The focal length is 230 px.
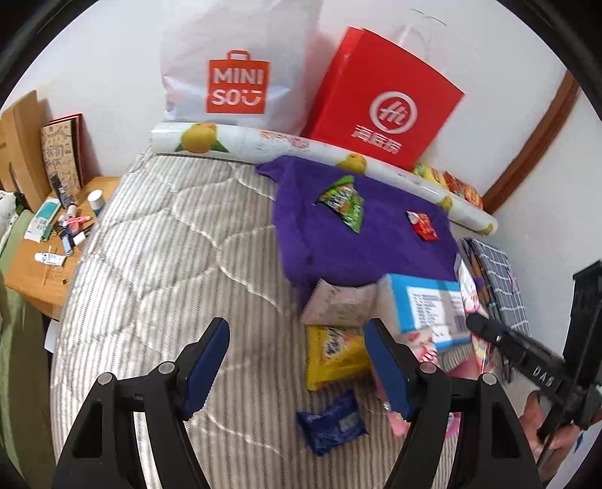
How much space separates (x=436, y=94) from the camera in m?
0.264

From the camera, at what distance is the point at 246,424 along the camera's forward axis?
16.3cm

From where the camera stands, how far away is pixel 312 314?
0.230 m

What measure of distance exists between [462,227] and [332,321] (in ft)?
1.693

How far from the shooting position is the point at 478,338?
0.155 metres

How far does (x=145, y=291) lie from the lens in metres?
0.197

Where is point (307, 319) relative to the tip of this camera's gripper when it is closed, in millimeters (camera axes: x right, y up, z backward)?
(11, -25, -103)

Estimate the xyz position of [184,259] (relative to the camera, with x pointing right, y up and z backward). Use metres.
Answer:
(-0.123, 0.002, -0.231)

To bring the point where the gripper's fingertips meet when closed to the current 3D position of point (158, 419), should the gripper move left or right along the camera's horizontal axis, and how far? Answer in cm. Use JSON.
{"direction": "left", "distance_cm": 4.0}

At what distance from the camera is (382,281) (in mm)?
238

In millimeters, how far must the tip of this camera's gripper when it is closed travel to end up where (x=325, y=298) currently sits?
92

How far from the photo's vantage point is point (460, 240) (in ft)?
1.508

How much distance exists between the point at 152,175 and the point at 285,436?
367 mm

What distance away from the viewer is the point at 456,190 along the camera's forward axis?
1.709ft

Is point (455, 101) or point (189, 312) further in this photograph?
point (455, 101)

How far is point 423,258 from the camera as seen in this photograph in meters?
0.356

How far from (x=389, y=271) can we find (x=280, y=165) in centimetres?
22.4

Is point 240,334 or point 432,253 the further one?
point 432,253

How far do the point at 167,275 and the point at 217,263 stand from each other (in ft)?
0.187

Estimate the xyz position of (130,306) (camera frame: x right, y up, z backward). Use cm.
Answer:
(-16.6, -4.5, -18.3)

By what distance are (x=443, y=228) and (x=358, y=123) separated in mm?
263

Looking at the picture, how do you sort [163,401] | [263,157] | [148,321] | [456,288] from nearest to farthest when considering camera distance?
[163,401]
[148,321]
[456,288]
[263,157]

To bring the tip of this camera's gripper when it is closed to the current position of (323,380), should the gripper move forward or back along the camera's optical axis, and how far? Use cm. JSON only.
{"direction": "forward", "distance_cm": 5.6}

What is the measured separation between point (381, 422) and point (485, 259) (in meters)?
0.422

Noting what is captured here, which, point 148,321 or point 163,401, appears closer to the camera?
point 163,401

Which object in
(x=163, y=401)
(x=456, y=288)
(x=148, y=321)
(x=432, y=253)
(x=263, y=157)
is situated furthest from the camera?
(x=432, y=253)

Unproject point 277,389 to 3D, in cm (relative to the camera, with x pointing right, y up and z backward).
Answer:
(-1.8, -11.9, -19.1)
